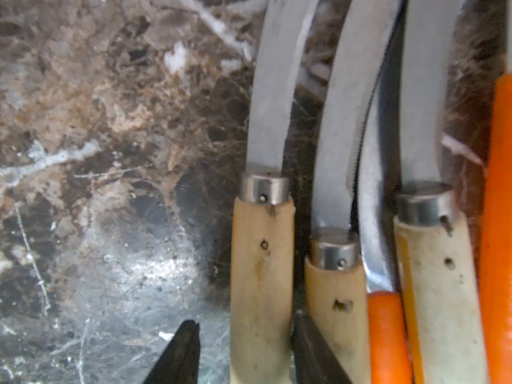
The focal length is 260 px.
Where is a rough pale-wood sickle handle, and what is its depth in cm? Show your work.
Pixel: (262, 223)
Endpoints: (230, 307), (291, 309)
Apparent size = √((291 - 230)² + (309 - 307)²) = 61 px
Physical size ≈ 2.0 cm
Distance = focal length × physical size / apparent size = 260 × 2.0 / 61 = 8.5 cm
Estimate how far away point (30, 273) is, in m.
0.11
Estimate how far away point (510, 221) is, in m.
0.08
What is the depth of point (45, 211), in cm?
10.2
